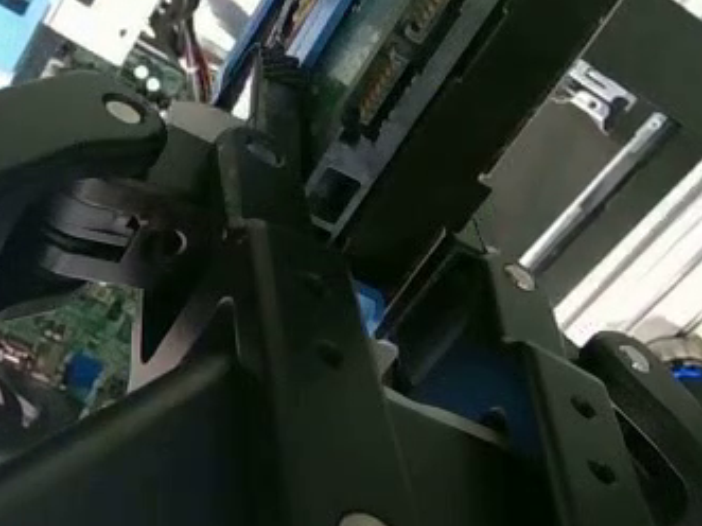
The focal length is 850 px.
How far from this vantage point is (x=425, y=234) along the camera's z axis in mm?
134

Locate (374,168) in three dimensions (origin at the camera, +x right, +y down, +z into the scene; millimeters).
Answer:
(3, -15, 129)

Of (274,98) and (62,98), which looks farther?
(274,98)

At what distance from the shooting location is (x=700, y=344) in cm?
63.8

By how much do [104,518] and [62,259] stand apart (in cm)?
5.1

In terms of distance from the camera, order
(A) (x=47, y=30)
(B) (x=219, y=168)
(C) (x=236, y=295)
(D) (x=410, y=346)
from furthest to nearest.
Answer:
1. (A) (x=47, y=30)
2. (D) (x=410, y=346)
3. (B) (x=219, y=168)
4. (C) (x=236, y=295)

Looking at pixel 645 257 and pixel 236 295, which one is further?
pixel 645 257

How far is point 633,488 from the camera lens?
0.292ft

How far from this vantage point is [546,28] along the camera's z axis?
0.117 metres

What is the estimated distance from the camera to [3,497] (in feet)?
0.203

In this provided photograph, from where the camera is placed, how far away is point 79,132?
0.097 meters

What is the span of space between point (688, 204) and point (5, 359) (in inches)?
18.41

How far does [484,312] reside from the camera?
0.416 feet

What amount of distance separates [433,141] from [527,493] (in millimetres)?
55

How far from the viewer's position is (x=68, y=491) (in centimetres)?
6.5

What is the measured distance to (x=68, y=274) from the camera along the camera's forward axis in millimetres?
110

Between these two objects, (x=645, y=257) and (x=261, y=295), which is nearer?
(x=261, y=295)

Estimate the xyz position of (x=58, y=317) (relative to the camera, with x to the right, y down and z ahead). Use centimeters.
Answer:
(-20.1, 3.7, 57.0)

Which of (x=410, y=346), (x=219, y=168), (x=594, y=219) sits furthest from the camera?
(x=594, y=219)

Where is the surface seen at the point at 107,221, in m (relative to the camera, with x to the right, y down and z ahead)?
(-0.031, -0.005, 0.107)

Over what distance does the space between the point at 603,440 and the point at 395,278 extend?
0.164 ft

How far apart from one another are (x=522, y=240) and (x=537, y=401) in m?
0.307
